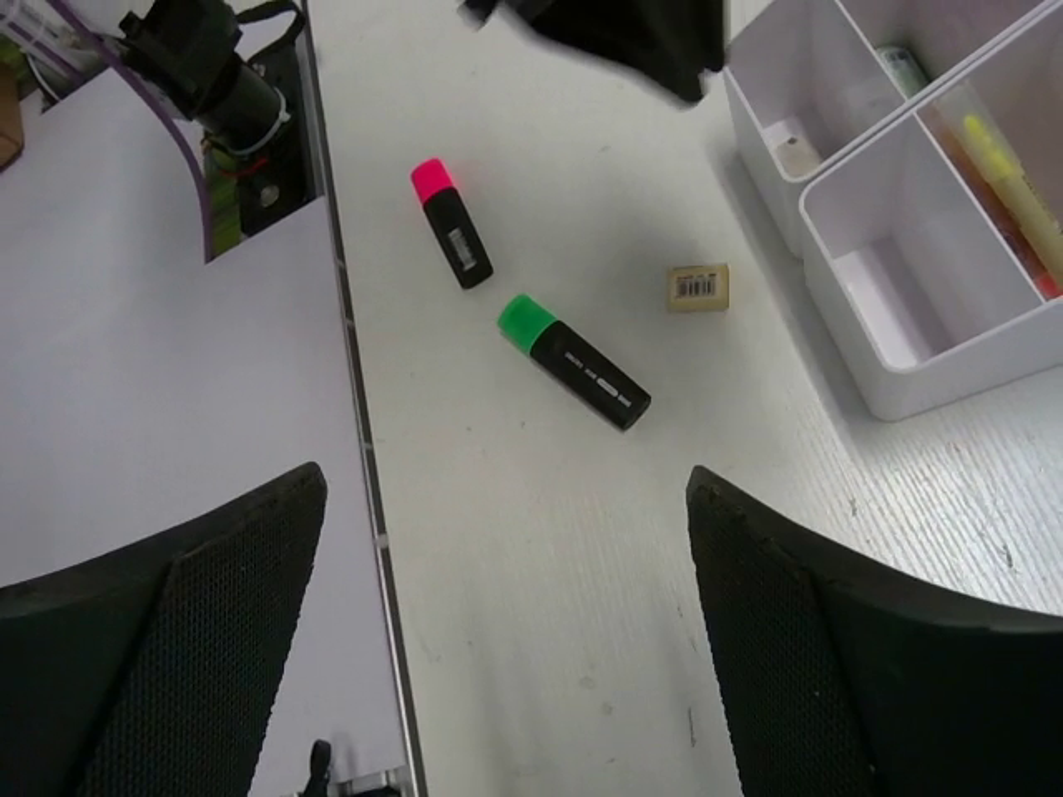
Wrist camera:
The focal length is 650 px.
> check: width of the eraser < 6 cm?
(1) No (2) Yes
(2)
> hey which is further back, the pink highlighter near (452, 224) or the bins
(1) the bins (2) the pink highlighter
(2)
> Not the pixel distance, the real one: how far is the pink highlighter near (452, 224) from the green highlighter near (573, 359)?
(1) 7.1 cm (2) 3.6 cm (3) 13.7 cm
(3)
